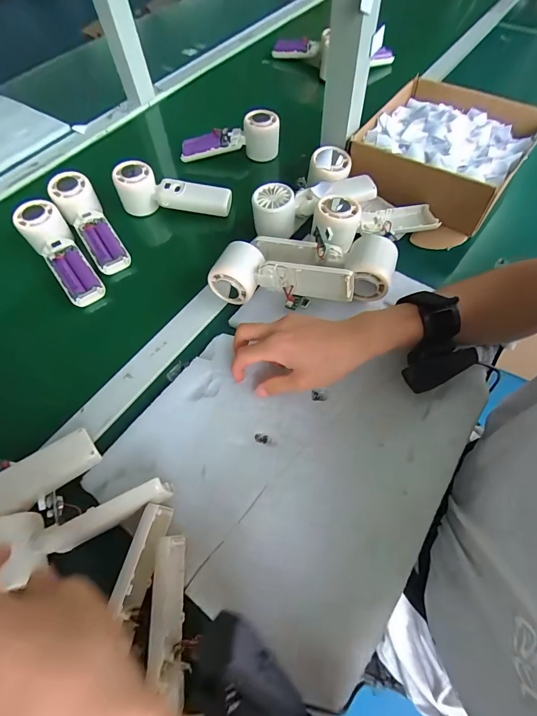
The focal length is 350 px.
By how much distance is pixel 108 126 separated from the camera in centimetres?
66.8

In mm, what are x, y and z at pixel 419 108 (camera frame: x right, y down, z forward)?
(224, -370, 518)

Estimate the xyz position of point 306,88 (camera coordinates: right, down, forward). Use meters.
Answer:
(0.083, -0.597, 0.774)

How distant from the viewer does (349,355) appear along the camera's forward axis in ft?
1.058

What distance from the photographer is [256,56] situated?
0.767 meters

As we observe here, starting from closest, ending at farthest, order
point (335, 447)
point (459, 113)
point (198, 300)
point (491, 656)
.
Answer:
point (491, 656), point (335, 447), point (198, 300), point (459, 113)

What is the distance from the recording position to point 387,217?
1.545 ft

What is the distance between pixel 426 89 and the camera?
21.99 inches

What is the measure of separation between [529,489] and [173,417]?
298 mm

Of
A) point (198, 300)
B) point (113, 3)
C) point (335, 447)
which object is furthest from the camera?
point (113, 3)

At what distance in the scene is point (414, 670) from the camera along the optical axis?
1.222ft

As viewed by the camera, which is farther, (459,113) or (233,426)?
(459,113)

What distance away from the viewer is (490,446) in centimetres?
31.7

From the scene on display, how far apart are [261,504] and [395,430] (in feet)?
0.479

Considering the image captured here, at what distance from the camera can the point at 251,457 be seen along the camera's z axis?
0.337 metres

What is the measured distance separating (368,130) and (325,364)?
37.7 centimetres

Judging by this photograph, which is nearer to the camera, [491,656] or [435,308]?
[491,656]

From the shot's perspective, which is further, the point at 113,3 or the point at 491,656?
the point at 113,3

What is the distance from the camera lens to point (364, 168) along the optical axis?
1.542 ft

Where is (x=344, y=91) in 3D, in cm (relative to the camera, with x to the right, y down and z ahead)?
(12.4, -43.6, 57.2)

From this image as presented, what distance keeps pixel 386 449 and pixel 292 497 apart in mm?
100

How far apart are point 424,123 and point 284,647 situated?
0.633 meters

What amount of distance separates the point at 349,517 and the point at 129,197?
502mm
